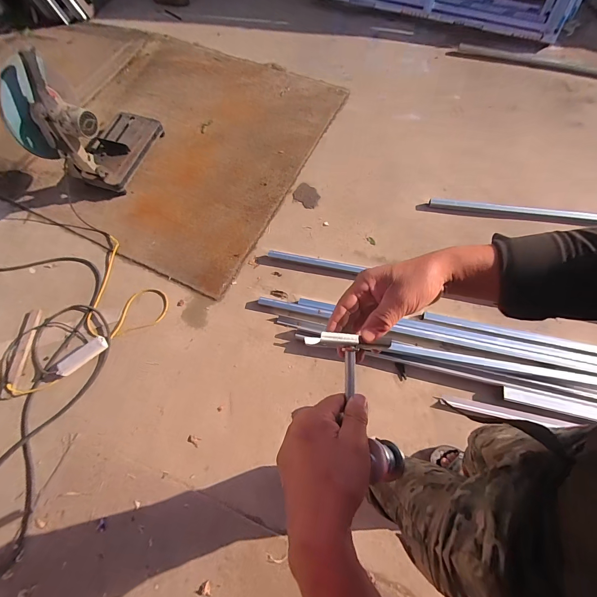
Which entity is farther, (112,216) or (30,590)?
(112,216)

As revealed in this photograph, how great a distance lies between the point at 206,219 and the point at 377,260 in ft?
2.668

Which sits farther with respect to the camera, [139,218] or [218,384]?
[139,218]

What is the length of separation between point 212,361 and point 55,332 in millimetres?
653

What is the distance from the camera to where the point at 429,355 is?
3.900ft

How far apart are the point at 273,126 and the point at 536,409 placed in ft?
5.827

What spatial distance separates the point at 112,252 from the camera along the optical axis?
1439 mm

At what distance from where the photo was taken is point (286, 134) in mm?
1729

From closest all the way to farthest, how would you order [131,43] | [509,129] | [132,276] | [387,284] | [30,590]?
[387,284]
[30,590]
[132,276]
[509,129]
[131,43]

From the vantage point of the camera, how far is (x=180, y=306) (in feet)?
4.388

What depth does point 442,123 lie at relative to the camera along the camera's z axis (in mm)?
1722

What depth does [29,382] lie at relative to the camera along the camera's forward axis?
1201 millimetres

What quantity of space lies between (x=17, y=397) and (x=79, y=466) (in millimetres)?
354

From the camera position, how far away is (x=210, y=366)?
1240 mm

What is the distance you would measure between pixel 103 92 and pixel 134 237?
99.7 cm

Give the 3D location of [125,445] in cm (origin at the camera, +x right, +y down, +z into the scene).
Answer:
(-60.6, 51.4, 113.1)

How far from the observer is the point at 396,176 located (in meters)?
1.592

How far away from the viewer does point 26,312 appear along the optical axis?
1322 mm

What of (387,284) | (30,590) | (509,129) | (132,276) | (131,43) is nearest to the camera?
(387,284)

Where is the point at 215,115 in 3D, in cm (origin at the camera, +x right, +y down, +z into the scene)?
(-47.1, -103.6, 180.6)

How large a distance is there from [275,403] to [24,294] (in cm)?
115.8

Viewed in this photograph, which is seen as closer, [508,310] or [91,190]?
[508,310]

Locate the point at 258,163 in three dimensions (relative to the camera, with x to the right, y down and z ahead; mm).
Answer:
(-209, -699, 1650)
